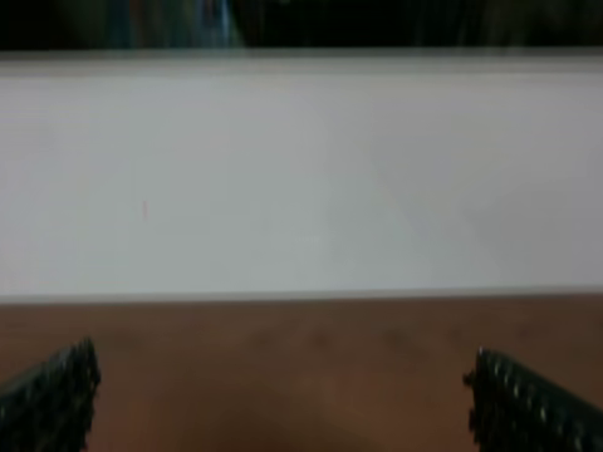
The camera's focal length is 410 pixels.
Q1. Given the surface at (269, 39) and the surface at (481, 386), return the one closer to the camera.
A1. The surface at (481, 386) is closest.

Q2. Of the two, the surface at (220, 47) and the surface at (457, 314), which one is farther back?
A2. My answer is the surface at (457, 314).

Q3. Tell me the distance from the viewpoint to the surface at (67, 39). Measure in centimetres.
A3. Estimated at 52.5 cm.

Q4. Would you say the surface at (416, 202) lies more than 130 cm from where the camera is? Return a boolean.
A4. false

Q5. How far back from the lens is the surface at (151, 199), in centimetres?
A5. Around 59.1 cm.

Q6. What distance separates the surface at (481, 386) from the surface at (269, 39), in centimetres?
A6. Around 54.1 cm.

